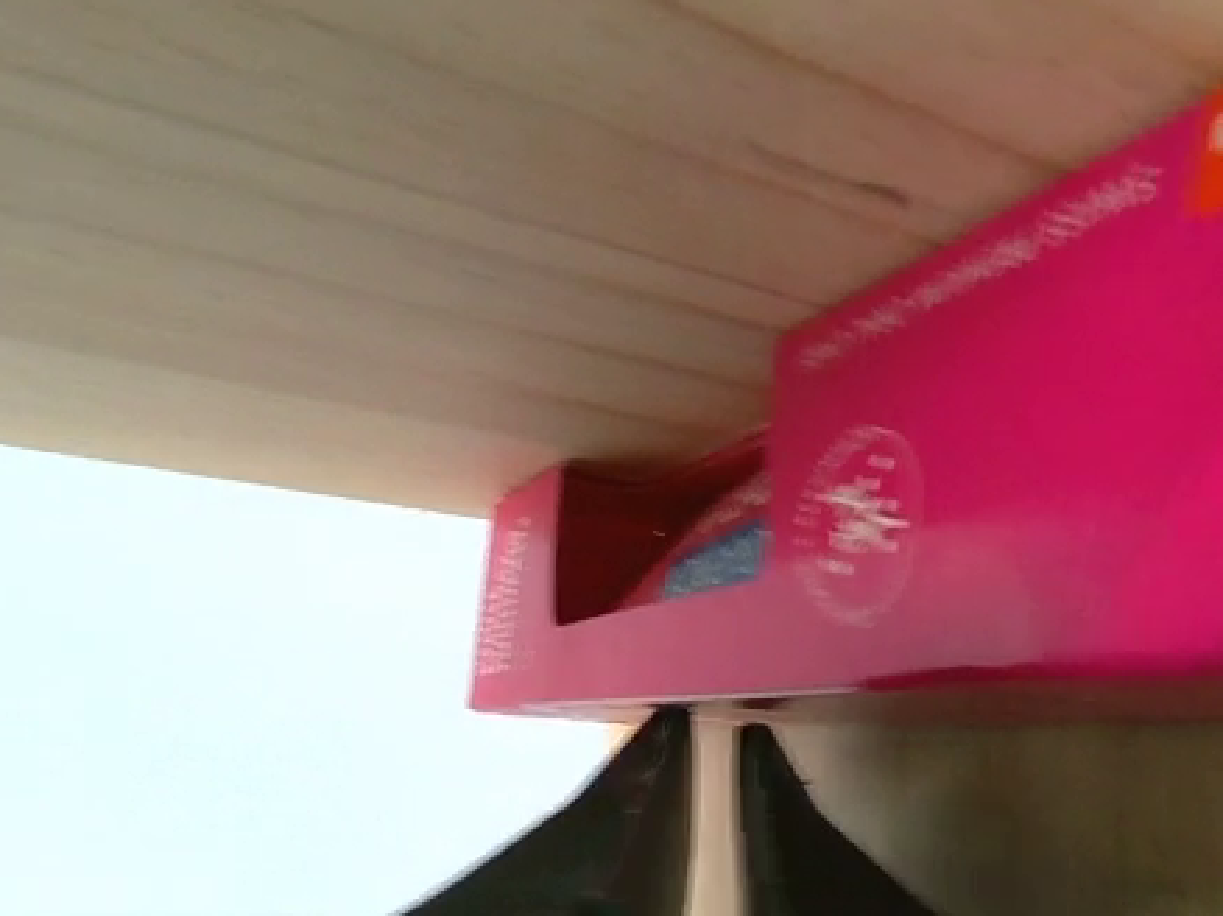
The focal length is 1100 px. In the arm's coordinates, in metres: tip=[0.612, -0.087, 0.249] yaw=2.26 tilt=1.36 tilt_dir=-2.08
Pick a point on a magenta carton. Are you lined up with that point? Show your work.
Magenta carton: at (1034, 470)
Spot straight below the gripper: (838, 759)
Gap right in the image ≈ 0.082 m
Gap up in the image ≈ 0.006 m
Image right, in the arm's axes = (cos(yaw), sin(yaw)) = (cos(2.26), sin(2.26)) = (-0.636, 0.772)
Image up, in the arm's axes = (-sin(yaw), cos(yaw)) = (-0.772, -0.636)
Move = gap right × image right + gap up × image up = 0.082 × (-0.636, 0.772) + 0.006 × (-0.772, -0.636) = (-0.057, 0.059) m
Target = tip + move = (0.612, -0.087) + (-0.057, 0.059) = (0.555, -0.028) m
Distance to move = √((-0.057)² + 0.059²) = 0.082 m
Lined up (within 0.02 m)? 0.082 ≥ 0.02, so no
